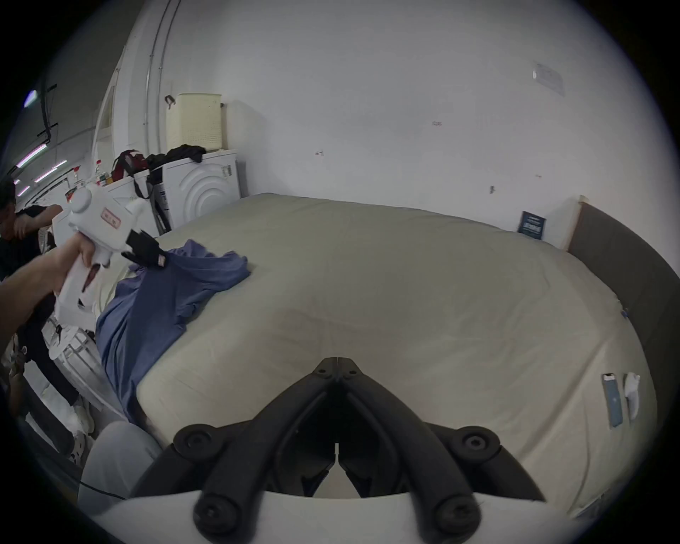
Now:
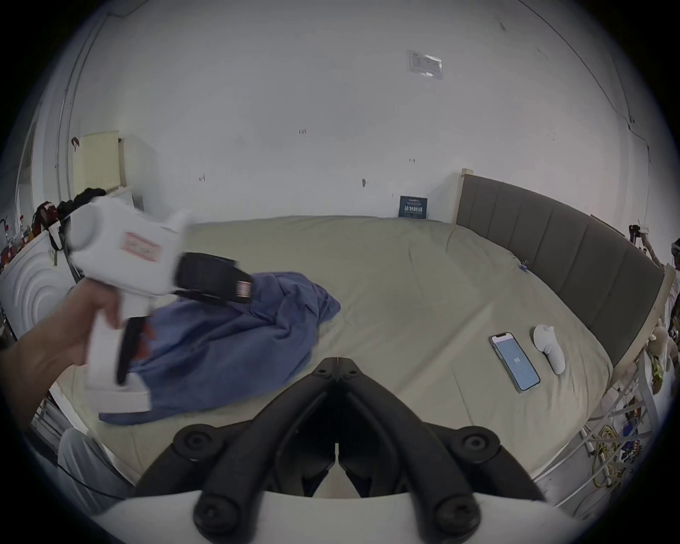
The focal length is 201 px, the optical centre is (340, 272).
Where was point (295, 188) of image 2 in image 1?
[422, 180]
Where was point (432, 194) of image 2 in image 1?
[551, 216]
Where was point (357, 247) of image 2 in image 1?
[499, 258]
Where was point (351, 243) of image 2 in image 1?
[493, 254]
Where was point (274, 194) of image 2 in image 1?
[399, 183]
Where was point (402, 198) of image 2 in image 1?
[523, 213]
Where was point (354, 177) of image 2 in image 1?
[483, 181]
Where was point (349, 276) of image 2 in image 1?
[505, 290]
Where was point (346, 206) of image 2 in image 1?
[470, 210]
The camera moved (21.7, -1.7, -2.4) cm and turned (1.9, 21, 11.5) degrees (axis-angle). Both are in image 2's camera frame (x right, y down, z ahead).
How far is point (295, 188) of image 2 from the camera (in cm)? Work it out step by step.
In image 1: (422, 180)
Lens distortion: too large to triangulate
Depth by eye ≈ 103.0 cm
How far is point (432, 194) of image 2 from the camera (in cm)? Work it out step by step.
In image 1: (551, 216)
Lens distortion: too large to triangulate
Depth by eye ≈ 106.9 cm
